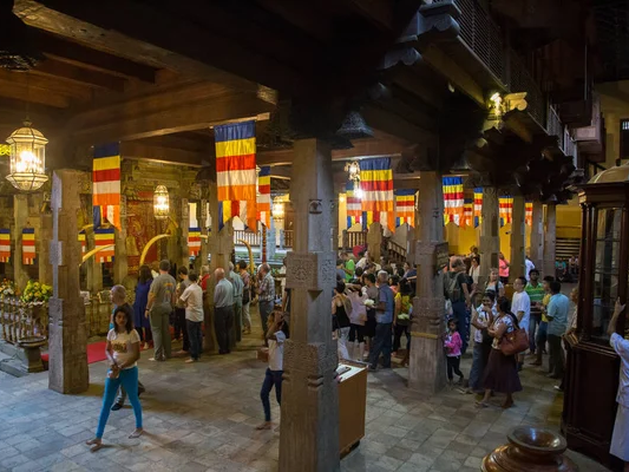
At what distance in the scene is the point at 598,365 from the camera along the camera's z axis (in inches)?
255

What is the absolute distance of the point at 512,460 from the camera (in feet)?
9.96

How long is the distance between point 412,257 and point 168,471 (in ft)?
55.5

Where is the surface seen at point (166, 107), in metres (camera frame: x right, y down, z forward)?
(-2.22, -1.93, 7.03)

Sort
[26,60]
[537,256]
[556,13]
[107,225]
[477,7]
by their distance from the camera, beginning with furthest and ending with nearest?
1. [537,256]
2. [107,225]
3. [556,13]
4. [477,7]
5. [26,60]

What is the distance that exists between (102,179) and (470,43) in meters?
6.60

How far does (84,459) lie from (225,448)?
6.01ft

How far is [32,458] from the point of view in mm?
6064

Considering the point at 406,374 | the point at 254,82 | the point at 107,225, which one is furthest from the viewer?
the point at 107,225

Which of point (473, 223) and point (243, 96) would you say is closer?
point (243, 96)

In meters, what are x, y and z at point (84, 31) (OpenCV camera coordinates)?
(-1.71, -1.52, 3.44)

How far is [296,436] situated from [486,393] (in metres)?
4.19

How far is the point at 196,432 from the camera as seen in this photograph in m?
6.96

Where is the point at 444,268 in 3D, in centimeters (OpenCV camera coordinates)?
(250, 63, 920)

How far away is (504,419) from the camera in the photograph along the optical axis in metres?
7.71

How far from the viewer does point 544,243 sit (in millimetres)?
23636

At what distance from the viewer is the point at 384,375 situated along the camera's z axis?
9726 mm

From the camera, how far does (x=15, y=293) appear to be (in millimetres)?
13766

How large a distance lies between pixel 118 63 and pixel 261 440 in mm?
5563

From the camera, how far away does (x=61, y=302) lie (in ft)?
27.1

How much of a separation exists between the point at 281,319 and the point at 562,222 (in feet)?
88.7

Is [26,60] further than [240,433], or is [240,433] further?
[240,433]

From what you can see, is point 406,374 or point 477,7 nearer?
point 477,7
